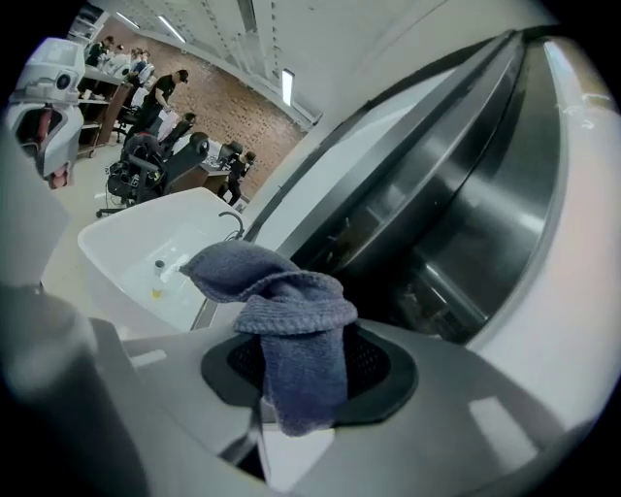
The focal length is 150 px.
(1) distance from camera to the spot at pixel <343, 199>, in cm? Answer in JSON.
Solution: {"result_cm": 13.5}
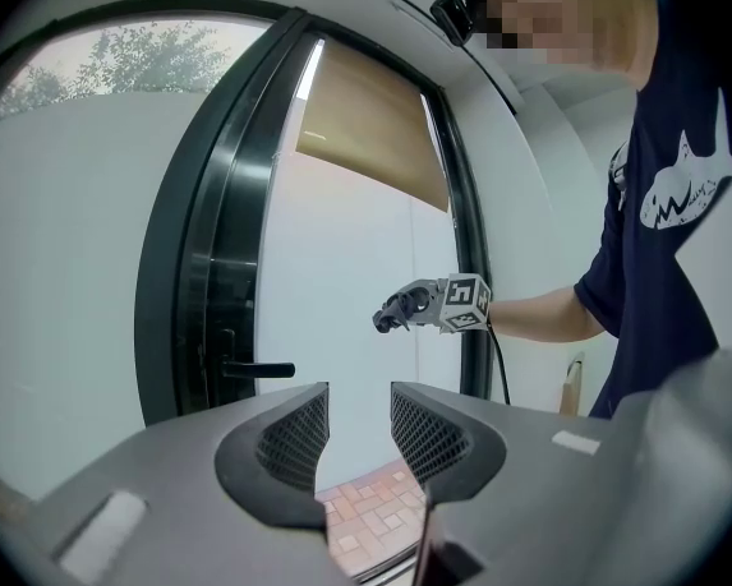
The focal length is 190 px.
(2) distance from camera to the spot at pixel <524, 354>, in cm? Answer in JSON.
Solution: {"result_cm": 60.7}
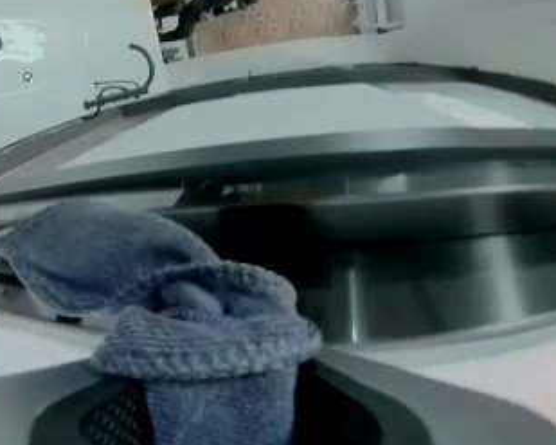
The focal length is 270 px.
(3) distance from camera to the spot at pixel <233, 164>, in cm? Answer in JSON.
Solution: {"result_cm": 20.8}
